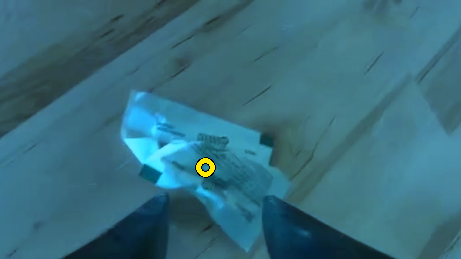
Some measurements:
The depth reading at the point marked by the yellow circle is 4.0in.
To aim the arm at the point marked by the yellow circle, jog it 0.2in left and 0.7in up.
